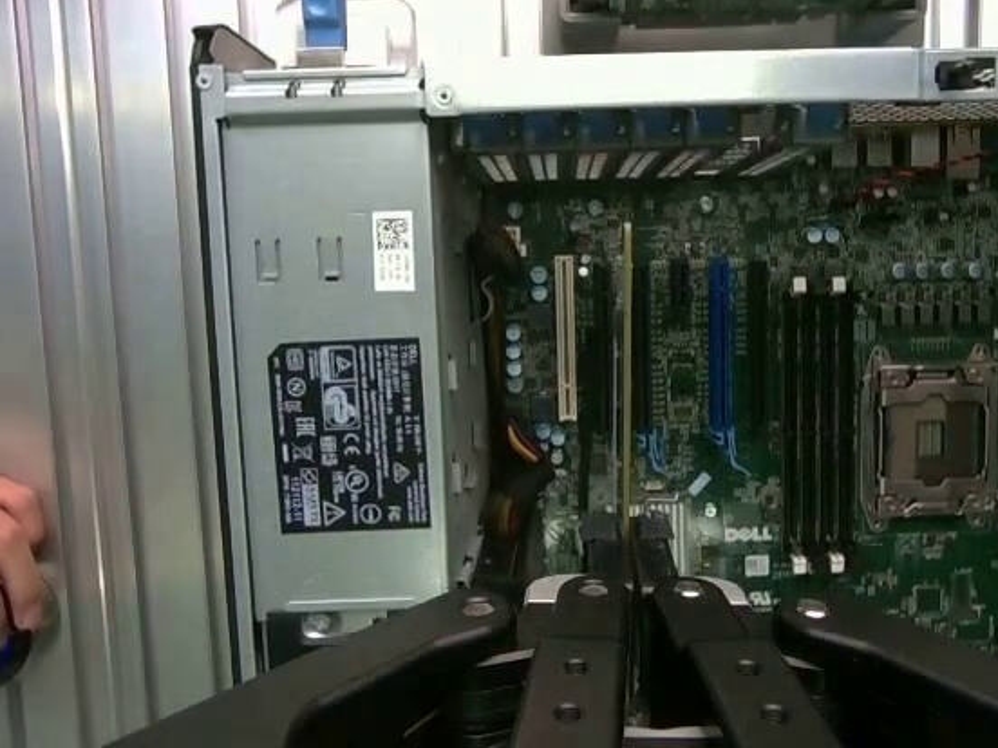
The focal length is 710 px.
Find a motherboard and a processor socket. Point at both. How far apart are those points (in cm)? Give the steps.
Motherboard: pixel (818, 360), depth ≈ 38.2 cm
Processor socket: pixel (930, 430), depth ≈ 38.6 cm
Offset in the image plane ≈ 7.4 cm
Depth offset = 38.6 − 38.2 = 0.4 cm
Distance = √(offset in the image plane² + depth offset²) = √(7.4² + 0.4²) = 7.4 cm
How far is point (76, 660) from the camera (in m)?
0.406
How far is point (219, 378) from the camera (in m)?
0.232
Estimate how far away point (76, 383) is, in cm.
39.4
